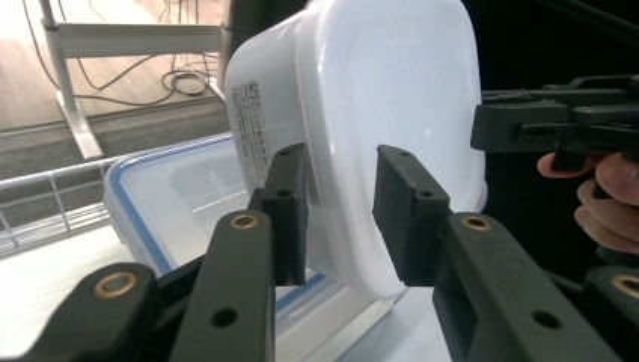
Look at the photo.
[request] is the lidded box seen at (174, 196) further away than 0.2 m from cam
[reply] nope
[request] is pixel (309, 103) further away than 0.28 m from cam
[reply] nope
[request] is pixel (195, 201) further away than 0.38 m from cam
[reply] nope
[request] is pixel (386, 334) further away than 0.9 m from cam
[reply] nope
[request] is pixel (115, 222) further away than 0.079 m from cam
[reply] yep
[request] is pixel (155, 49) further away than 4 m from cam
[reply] nope
